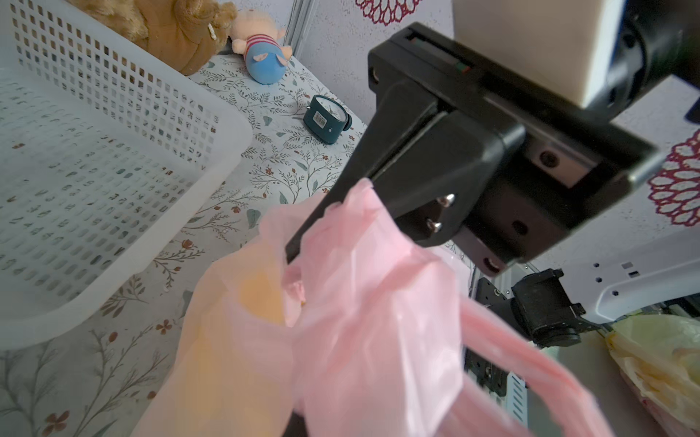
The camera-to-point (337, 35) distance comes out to 67.4 cm.
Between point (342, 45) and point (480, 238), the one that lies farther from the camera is point (342, 45).
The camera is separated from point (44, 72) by 28.8 cm.
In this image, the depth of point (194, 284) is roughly 26.7 cm.
